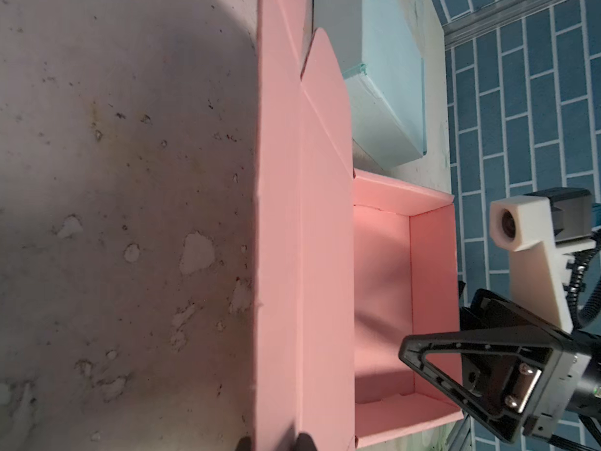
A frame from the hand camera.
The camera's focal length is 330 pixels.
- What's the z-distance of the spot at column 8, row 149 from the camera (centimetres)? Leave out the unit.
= 9.7
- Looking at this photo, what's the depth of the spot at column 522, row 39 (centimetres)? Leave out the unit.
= 72.9
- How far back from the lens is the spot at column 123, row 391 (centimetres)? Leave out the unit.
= 11.4
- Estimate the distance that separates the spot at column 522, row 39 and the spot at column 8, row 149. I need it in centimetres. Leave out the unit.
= 88.0
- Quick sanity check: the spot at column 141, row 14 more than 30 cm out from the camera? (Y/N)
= N
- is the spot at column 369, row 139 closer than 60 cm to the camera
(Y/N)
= Y
